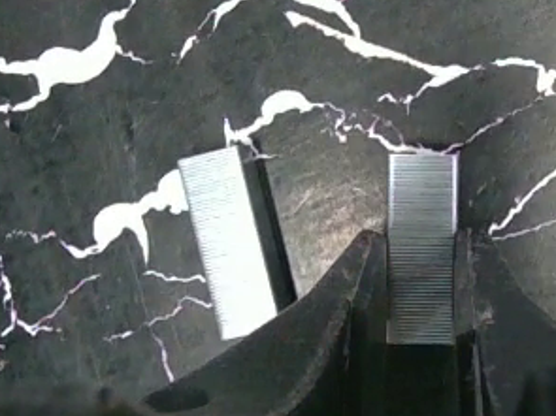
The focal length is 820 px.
What's the distance from my viewpoint to the staples at pixel (423, 191)? Reply in plain English.
Answer: Looks like 15.3cm.
Which of point (278, 413) and point (283, 66) is at the greater distance from the camera? Reply in plain English.
Answer: Point (283, 66) sits farther back.
What's the distance from my viewpoint to point (132, 311)? Reply in plain English.
Answer: Maybe 17.7cm.
Point (6, 91) and point (385, 74): which of them is farther from the lens? Reply in plain English.
Answer: Point (6, 91), it's more distant.
I'd like the distance from the camera to point (413, 415). Reply in plain English.
Answer: 16.1cm or so.
Distance of point (49, 238) from the lens? Reply in plain English.
Answer: Depth: 18.1cm.
How much distance lies between the staples at pixel (423, 191) and point (283, 66), point to point? Reply in plain English.
Answer: It's about 3.7cm.
How far is point (132, 311) to point (278, 413)? Reply in plain English.
Answer: Estimated: 11.2cm.
